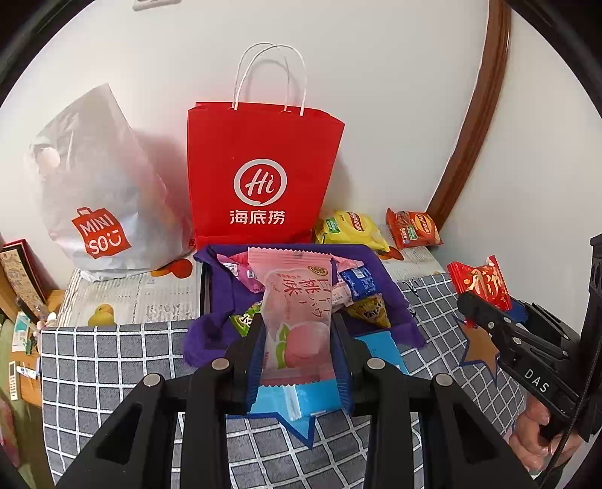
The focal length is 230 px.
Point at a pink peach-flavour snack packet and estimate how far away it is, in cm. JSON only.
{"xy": [301, 319], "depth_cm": 10.4}
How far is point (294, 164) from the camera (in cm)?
33.4
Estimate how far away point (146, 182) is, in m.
0.272
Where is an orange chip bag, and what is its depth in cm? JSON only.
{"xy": [412, 230], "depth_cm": 57.4}
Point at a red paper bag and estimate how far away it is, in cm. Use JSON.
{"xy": [260, 162], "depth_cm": 31.7}
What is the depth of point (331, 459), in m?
0.206
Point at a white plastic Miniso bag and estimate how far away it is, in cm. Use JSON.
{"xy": [122, 196], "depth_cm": 23.8}
